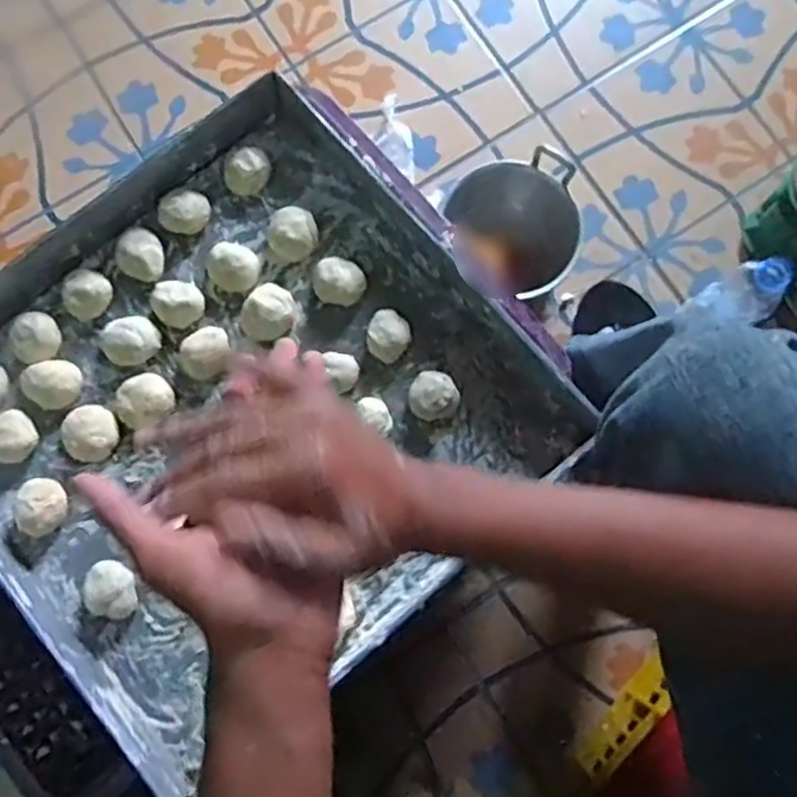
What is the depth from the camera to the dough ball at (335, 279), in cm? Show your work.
Edge pixels: (311, 281), (366, 281)
Physical span across the view ≈ 5.0 cm
Apparent span = 366 − 311 = 55 px
Focal length ≈ 730 px
Distance from the camera = focal length × physical span ÷ apparent span = 730 × 5.0 ÷ 55 = 66.4 cm
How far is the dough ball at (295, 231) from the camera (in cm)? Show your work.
Edge pixels: (292, 206), (292, 263)
Physical span across the view ≈ 5.3 cm
Apparent span = 263 − 206 = 57 px
Distance from the camera = focal length × physical span ÷ apparent span = 730 × 5.3 ÷ 57 = 67.9 cm
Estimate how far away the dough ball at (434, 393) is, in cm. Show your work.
Edge pixels: (407, 396), (461, 396)
Physical span across the view ≈ 4.7 cm
Apparent span = 461 − 407 = 54 px
Distance from the camera = focal length × physical span ÷ apparent span = 730 × 4.7 ÷ 54 = 63.5 cm
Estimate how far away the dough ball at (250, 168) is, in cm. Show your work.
Edge pixels: (246, 146), (246, 197)
Physical span across the view ≈ 4.9 cm
Apparent span = 197 − 146 = 51 px
Distance from the camera = focal length × physical span ÷ apparent span = 730 × 4.9 ÷ 51 = 70.1 cm
